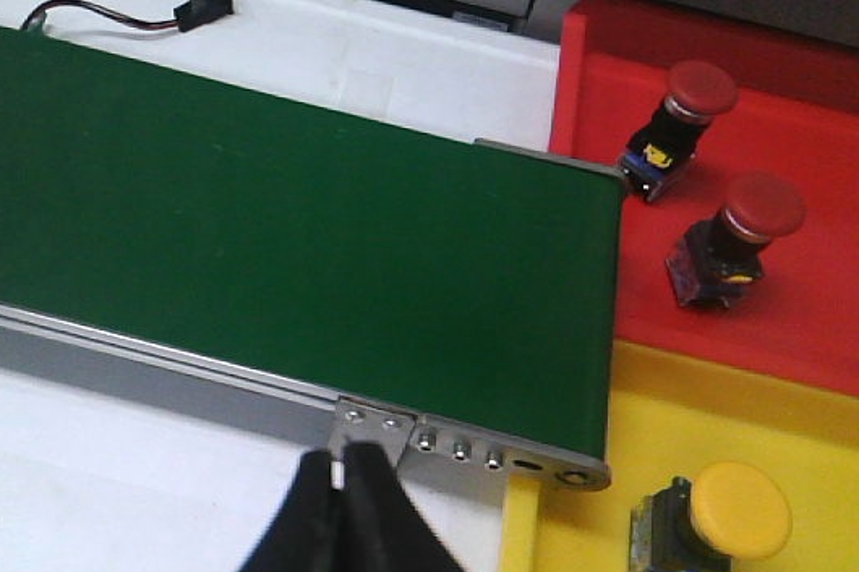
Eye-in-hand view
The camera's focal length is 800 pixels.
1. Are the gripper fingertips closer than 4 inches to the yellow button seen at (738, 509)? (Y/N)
N.
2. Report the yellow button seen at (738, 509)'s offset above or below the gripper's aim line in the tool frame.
Down by 4.4 inches.
